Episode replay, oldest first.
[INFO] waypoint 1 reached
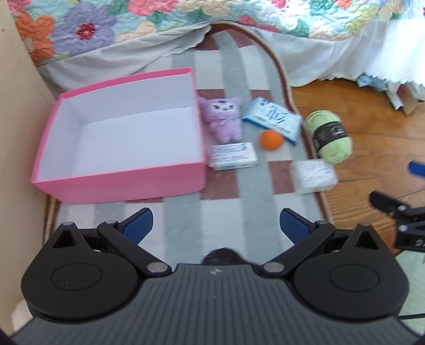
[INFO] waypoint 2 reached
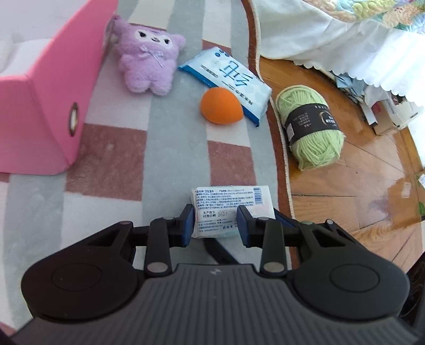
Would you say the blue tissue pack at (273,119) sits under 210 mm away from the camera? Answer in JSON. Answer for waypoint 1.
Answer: {"answer": false}
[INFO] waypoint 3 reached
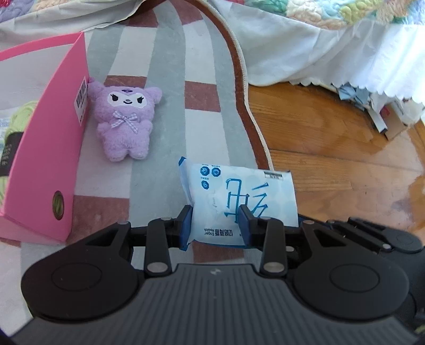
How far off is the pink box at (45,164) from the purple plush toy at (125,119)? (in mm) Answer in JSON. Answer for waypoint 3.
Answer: {"answer_mm": 104}
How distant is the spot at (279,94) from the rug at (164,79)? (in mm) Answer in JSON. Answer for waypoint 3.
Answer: {"answer_mm": 234}
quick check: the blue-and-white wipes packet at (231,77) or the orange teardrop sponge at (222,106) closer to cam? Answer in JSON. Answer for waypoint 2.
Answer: {"answer": "orange teardrop sponge"}
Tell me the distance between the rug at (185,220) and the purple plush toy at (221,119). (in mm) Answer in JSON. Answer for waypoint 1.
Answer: {"answer_mm": 197}
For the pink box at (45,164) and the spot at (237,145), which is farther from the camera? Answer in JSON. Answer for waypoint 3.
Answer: {"answer": "spot at (237,145)"}
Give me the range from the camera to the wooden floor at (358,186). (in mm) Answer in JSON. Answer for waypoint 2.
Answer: {"answer_mm": 349}
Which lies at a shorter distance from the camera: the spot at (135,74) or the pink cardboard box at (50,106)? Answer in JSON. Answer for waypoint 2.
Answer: {"answer": "pink cardboard box at (50,106)"}
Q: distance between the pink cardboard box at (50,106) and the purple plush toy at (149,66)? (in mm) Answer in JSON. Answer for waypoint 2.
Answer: {"answer_mm": 126}
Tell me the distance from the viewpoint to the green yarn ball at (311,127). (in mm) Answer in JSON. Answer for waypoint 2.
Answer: {"answer_mm": 225}
